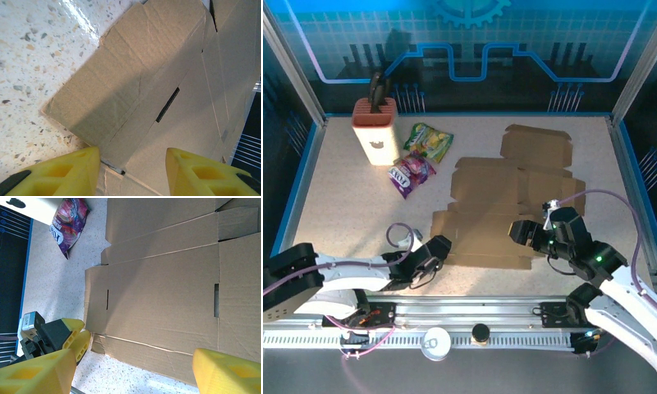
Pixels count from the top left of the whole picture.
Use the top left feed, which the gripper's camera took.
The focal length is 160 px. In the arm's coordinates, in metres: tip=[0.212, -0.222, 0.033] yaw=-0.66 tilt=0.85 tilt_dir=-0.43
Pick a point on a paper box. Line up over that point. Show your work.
Paper box: pixel (155, 81)
Spot straight below the gripper: (110, 142)
Error right in the image: about 0.049 m
Error up in the image: about 0.034 m
Image right, in the arm's axes = (cos(yaw), sin(yaw)) = (cos(-0.66), sin(-0.66)) = (0.790, -0.613)
Image up, in the arm's axes = (-sin(yaw), cos(yaw)) = (0.613, 0.790)
Move = error right * image right + error up * image up = 0.049 * (0.790, -0.613) + 0.034 * (0.613, 0.790) = (0.060, -0.003) m
Goal = tip + move = (0.212, -0.222) + (0.060, -0.003) = (0.272, -0.225) m
Distance to move = sqrt(0.060^2 + (-0.003)^2) = 0.060 m
Lined up before the move (within 0.02 m)? 0.060 >= 0.02, so no
